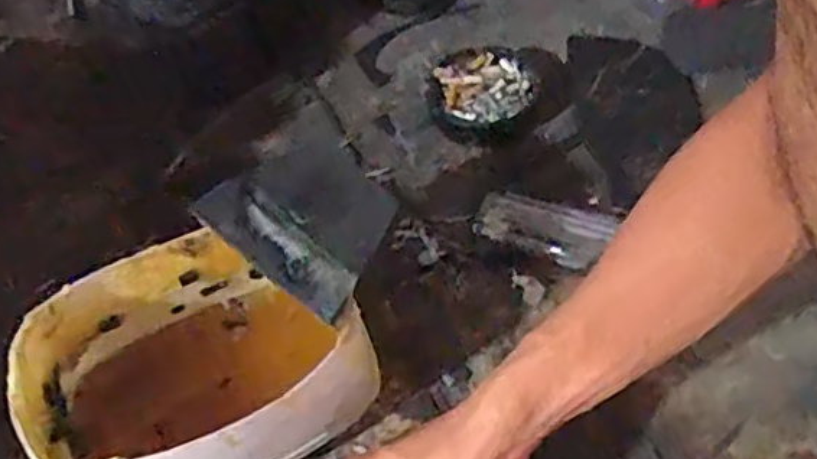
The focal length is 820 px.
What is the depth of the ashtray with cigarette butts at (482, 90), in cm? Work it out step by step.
Edge pixels: (426, 94), (539, 94)
Actual size ≈ 10.2 cm
Size in the image = 539 − 426 = 113 px
Distance = focal length × actual size ÷ size in the image = 820 × 10.2 ÷ 113 = 74.0 cm
